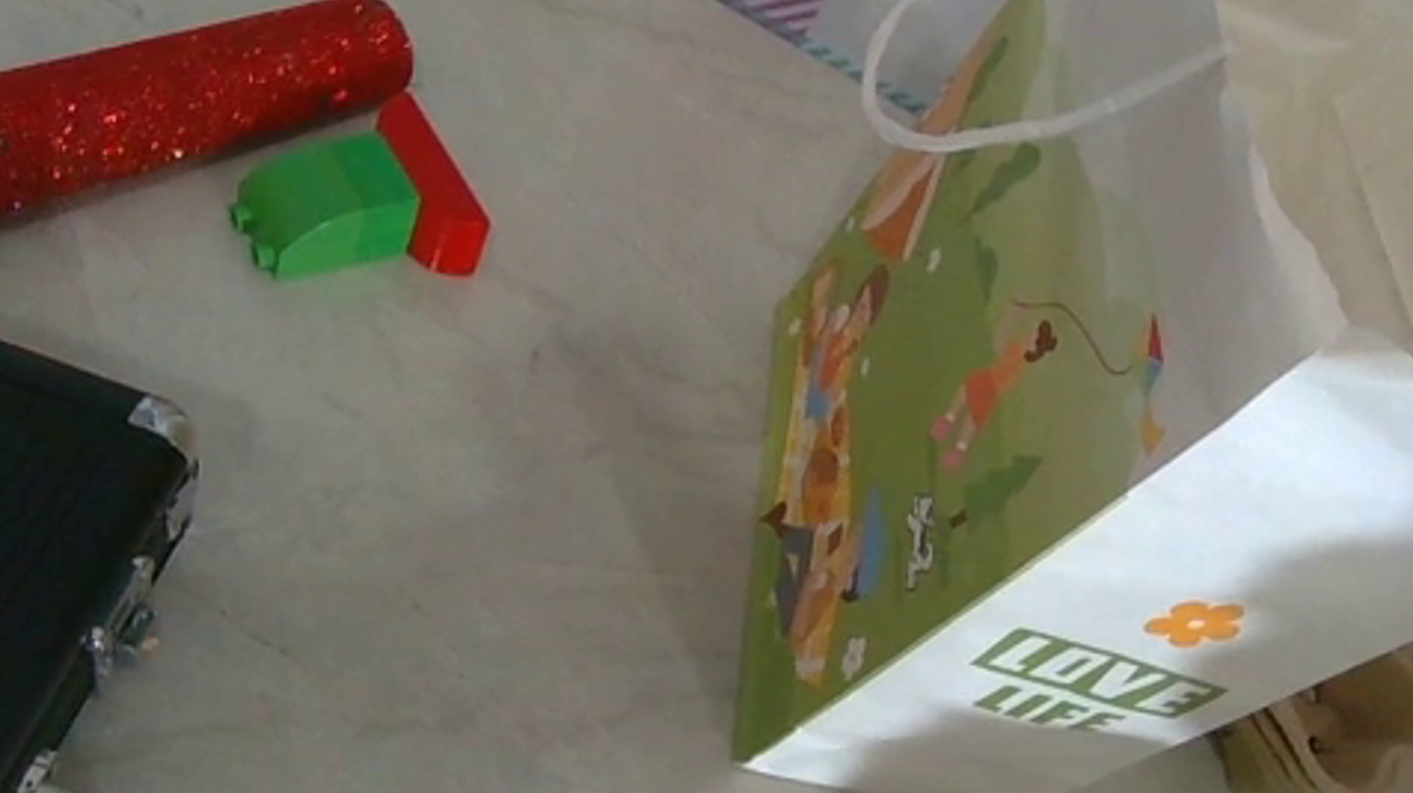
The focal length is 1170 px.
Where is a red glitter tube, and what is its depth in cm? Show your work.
Location: (37, 135)
Endpoints: (146, 40), (182, 159)
Apparent size = sqrt((182 - 146)**2 + (159 - 40)**2) = 124 px
Actual size ~ 3.9 cm
Distance from the camera = focal length * actual size / apparent size = 1170 * 3.9 / 124 = 36.8 cm
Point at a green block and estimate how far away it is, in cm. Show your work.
Location: (328, 209)
Endpoints: (236, 227), (413, 187)
Apparent size = sqrt((413 - 236)**2 + (227 - 187)**2) = 181 px
Actual size ~ 6.0 cm
Distance from the camera = focal length * actual size / apparent size = 1170 * 6.0 / 181 = 38.8 cm
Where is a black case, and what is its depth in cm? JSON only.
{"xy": [69, 470], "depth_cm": 27.9}
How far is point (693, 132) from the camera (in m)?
0.541
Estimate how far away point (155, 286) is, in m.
0.381
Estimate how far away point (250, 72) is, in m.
0.394
